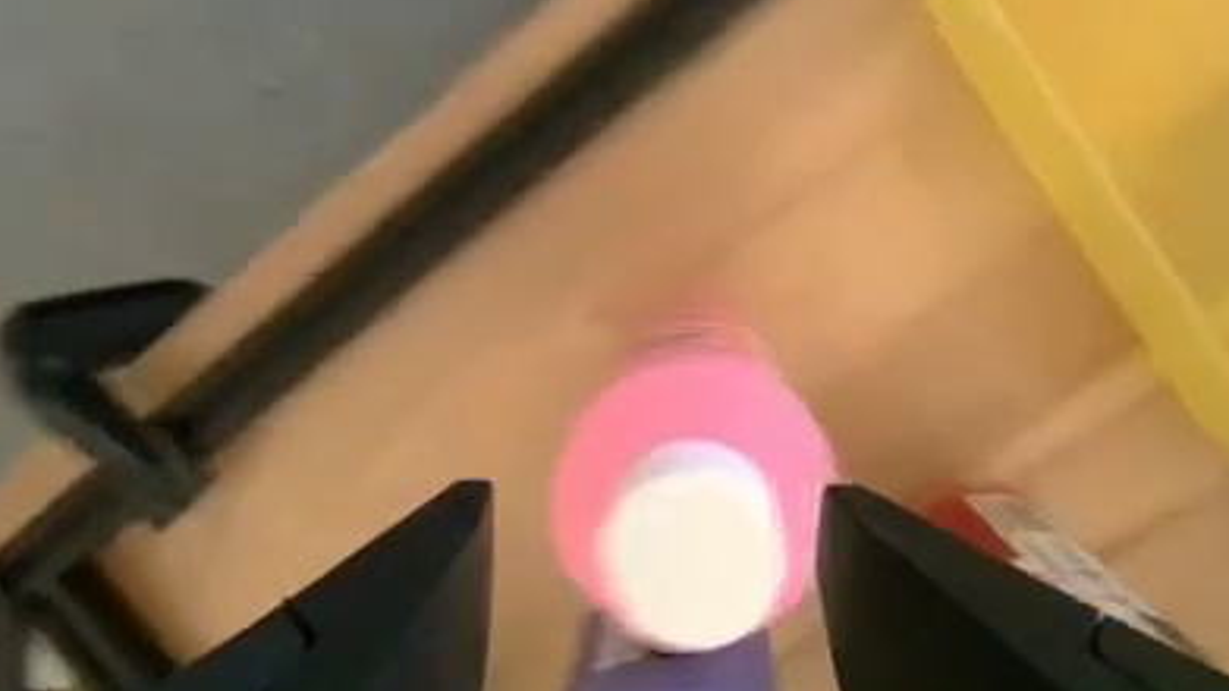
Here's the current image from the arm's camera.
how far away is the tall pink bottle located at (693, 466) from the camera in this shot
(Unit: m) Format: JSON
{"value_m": 0.153}

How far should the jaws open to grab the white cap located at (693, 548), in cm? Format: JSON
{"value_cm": 2.7}

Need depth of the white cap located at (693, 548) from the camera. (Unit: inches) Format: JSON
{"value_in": 5.9}

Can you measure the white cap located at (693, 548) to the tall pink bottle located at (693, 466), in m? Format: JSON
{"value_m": 0.012}

